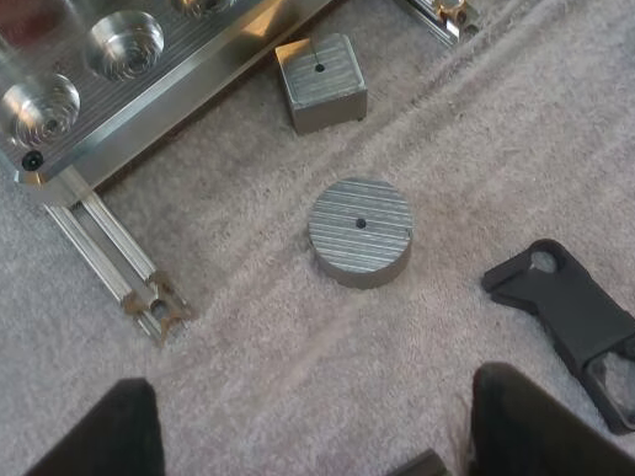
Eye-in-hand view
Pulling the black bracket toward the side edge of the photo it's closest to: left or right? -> Right.
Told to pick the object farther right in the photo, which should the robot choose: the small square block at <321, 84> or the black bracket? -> The black bracket.
